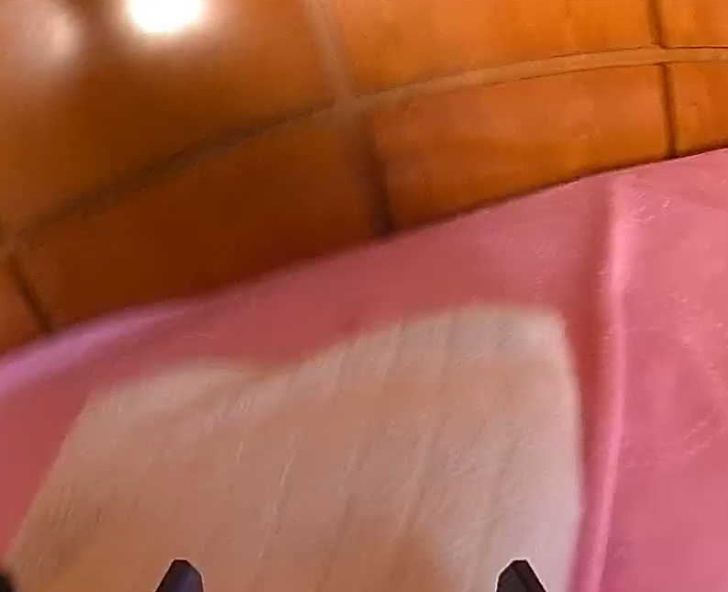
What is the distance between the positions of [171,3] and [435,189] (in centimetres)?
32.6

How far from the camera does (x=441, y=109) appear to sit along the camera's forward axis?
0.567 m

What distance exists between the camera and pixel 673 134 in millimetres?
606

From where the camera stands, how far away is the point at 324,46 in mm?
518

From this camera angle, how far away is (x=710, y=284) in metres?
0.302

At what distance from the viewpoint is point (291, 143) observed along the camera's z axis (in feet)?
1.826

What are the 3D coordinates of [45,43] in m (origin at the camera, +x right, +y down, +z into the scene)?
(-0.296, -0.264, 0.455)

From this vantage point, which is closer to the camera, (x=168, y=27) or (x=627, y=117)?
(x=168, y=27)

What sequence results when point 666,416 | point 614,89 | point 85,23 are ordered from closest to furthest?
1. point 666,416
2. point 85,23
3. point 614,89

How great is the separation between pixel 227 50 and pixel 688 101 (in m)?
0.517

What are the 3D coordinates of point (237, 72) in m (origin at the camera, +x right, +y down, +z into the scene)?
(-0.117, -0.220, 0.515)

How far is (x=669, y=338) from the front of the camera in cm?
26.6

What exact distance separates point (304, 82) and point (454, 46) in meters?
0.151

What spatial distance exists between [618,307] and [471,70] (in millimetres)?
345

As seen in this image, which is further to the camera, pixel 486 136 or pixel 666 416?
pixel 486 136

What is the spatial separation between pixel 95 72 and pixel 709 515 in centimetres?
57.5

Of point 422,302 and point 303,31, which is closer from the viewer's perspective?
point 422,302

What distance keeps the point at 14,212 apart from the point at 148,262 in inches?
6.32

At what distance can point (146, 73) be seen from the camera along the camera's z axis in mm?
495

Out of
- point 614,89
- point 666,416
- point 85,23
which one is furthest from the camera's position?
point 614,89

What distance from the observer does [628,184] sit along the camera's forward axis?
0.446 metres

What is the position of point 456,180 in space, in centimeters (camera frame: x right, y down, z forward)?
(9.7, -12.5, 59.8)

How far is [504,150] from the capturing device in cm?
59.3
